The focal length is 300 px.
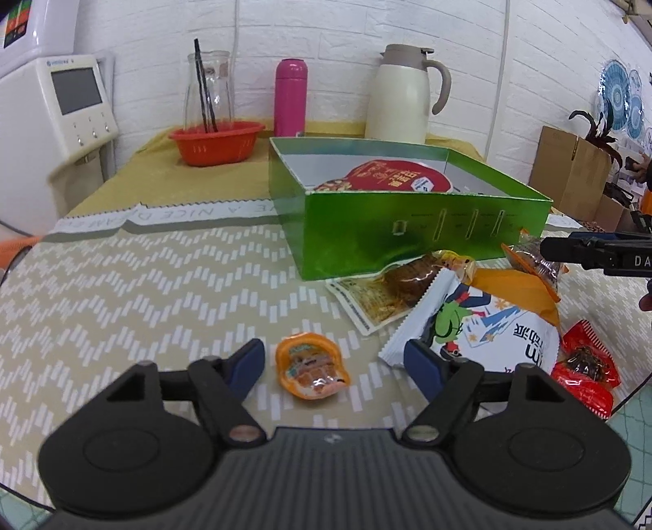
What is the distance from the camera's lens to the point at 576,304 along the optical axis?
23.1 cm

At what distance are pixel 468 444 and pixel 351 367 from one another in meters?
0.115

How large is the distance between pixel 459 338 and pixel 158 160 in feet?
1.968

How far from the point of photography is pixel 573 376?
0.473 feet

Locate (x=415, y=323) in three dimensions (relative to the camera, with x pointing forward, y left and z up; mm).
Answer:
(168, -45, -30)

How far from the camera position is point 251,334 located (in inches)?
7.00

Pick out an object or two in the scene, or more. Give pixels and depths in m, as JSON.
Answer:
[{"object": "orange jelly cup", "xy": [312, 363], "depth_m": 0.148}]

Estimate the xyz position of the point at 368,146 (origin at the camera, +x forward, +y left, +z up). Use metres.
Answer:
(0.391, -0.045, 0.170)

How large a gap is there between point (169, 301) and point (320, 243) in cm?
11.6

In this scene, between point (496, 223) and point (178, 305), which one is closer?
point (178, 305)

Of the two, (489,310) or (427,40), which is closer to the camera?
(489,310)

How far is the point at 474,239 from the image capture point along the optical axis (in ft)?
0.846

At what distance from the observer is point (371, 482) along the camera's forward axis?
1.72 inches

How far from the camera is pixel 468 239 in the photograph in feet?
0.838

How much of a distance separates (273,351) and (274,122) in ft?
1.675

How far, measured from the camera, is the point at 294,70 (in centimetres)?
47.7

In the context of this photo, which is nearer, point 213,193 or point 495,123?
point 213,193

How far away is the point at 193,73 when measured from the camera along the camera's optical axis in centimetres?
39.4
